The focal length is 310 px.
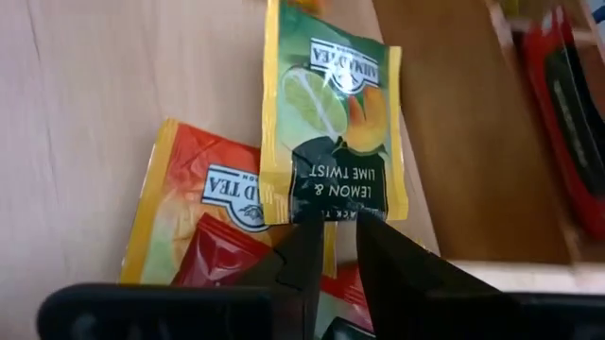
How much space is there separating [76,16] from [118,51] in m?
0.012

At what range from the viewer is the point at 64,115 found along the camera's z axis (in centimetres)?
7.4

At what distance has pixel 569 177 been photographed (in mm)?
95

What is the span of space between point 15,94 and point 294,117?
0.222ft

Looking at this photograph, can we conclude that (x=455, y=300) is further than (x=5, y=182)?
No

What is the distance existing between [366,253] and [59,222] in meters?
0.077

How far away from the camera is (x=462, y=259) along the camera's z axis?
121mm

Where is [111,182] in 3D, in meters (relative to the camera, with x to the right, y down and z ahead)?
(-0.049, 0.002, 0.076)

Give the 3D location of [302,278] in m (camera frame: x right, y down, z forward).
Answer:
(-0.001, 0.021, 0.061)

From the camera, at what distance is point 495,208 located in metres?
0.111

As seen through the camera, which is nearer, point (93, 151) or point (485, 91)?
point (93, 151)

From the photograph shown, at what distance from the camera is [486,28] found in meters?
0.108

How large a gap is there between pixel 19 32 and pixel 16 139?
0.026m

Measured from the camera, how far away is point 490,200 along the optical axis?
0.370 feet

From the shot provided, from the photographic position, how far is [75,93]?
2.98 inches

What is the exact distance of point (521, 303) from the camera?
0.113ft

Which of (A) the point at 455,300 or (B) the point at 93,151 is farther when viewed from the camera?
(B) the point at 93,151
